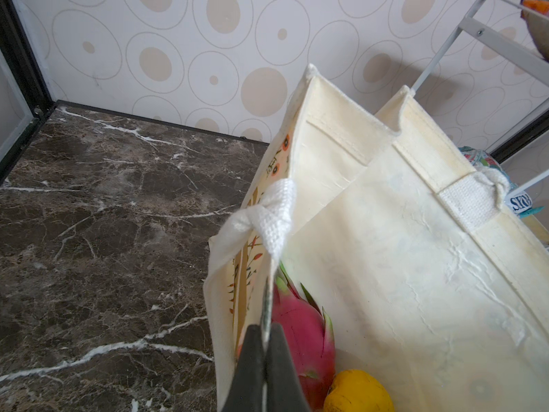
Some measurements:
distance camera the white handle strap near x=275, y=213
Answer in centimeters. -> 9.7 cm
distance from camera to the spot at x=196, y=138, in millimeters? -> 496 mm
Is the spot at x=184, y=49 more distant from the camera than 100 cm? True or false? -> false
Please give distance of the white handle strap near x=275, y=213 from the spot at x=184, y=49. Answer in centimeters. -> 46.4 cm
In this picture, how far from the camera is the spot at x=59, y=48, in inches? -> 15.4 in
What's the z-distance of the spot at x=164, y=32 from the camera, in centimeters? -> 40.1 cm
